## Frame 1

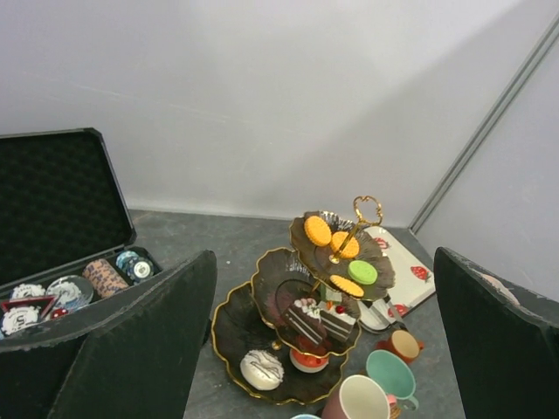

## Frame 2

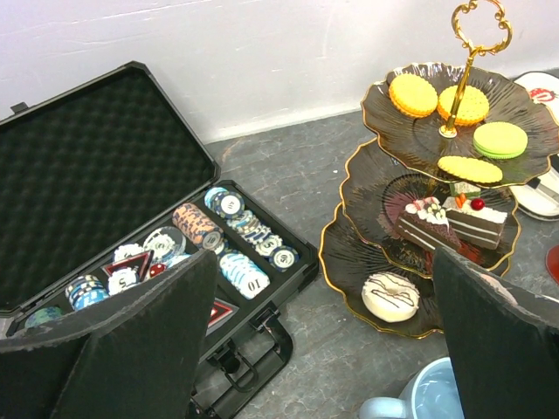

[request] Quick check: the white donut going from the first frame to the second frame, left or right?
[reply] right
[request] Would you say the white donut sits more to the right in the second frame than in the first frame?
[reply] yes
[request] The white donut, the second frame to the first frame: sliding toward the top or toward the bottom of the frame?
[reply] toward the bottom
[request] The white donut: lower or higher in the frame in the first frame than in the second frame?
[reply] lower
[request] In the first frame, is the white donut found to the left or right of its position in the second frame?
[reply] left
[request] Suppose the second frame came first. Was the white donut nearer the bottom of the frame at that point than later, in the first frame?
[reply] no
